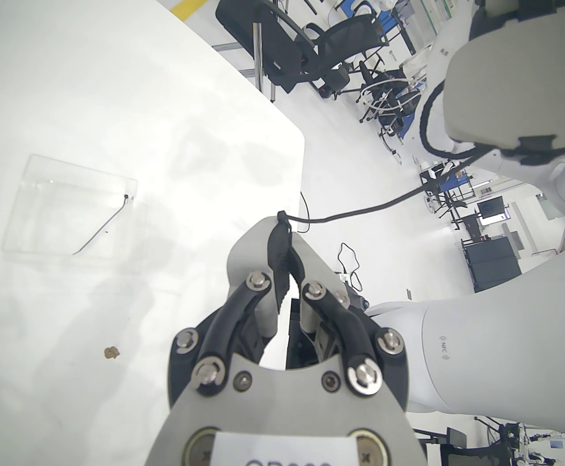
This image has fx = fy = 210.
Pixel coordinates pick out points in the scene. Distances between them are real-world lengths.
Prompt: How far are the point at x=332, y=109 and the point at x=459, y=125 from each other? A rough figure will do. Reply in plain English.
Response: They're about 119 in apart.

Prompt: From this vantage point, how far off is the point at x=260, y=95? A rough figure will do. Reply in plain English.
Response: The point at x=260, y=95 sits about 20 in away.

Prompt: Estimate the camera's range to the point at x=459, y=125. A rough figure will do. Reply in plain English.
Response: It's 3 in away.

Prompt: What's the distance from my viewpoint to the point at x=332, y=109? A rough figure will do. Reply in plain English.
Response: I'd say 104 in.

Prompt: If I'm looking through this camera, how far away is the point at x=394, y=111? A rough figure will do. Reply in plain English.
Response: 134 in from the camera.

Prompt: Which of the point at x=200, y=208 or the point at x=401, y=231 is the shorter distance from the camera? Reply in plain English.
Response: The point at x=200, y=208 sits closer.

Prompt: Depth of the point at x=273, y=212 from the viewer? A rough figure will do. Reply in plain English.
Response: The depth is 17 in.

